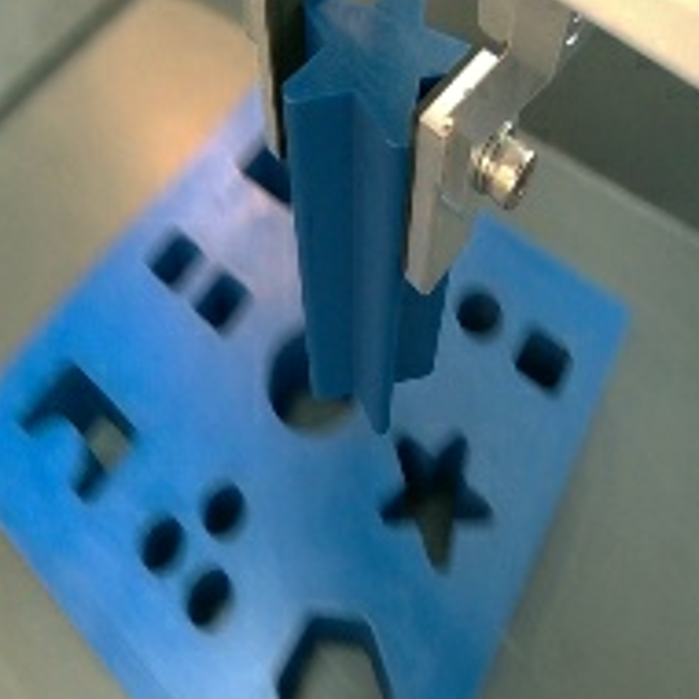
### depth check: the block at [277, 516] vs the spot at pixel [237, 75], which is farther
spot at pixel [237, 75]

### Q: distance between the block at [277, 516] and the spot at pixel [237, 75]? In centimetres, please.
28.4

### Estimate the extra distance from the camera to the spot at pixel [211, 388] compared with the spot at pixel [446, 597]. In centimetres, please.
3.5

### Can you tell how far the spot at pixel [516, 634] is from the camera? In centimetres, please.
27.1

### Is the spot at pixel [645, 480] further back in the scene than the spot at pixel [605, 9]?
yep

